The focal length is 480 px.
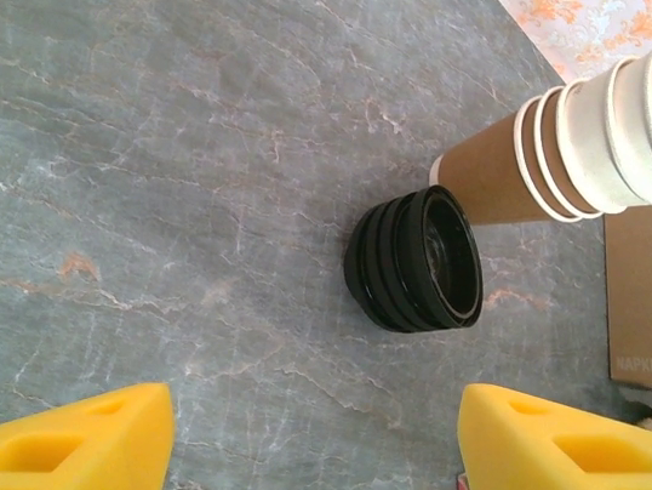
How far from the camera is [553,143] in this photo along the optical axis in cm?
28.1

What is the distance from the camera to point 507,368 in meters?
0.402

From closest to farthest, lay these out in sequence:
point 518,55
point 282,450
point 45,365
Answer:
point 45,365 < point 282,450 < point 518,55

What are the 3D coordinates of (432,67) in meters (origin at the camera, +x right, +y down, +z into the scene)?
(0.090, -0.152, 0.404)

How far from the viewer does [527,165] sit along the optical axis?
29.8 centimetres

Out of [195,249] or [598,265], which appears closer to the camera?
[195,249]

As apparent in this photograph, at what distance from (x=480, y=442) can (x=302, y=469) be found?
231 mm

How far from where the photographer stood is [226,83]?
0.296m

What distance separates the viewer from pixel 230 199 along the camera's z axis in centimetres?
28.7

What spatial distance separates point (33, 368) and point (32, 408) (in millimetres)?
18

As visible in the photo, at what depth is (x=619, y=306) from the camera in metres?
0.487

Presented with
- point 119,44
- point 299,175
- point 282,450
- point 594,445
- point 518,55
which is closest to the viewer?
point 594,445

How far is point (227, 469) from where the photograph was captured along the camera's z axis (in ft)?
0.869

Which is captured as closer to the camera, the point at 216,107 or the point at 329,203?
the point at 216,107

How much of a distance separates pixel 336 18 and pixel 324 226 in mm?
161

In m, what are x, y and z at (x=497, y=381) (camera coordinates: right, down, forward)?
(0.139, 0.110, 0.394)

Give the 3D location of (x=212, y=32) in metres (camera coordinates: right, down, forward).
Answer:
(-0.072, -0.135, 0.295)

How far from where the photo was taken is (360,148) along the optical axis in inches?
13.73

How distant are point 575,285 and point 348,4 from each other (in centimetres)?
33.8

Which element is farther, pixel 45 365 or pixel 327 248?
pixel 327 248

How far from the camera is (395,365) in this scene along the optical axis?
33.9 cm

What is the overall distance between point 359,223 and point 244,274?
81mm

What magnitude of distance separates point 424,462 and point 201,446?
166 mm
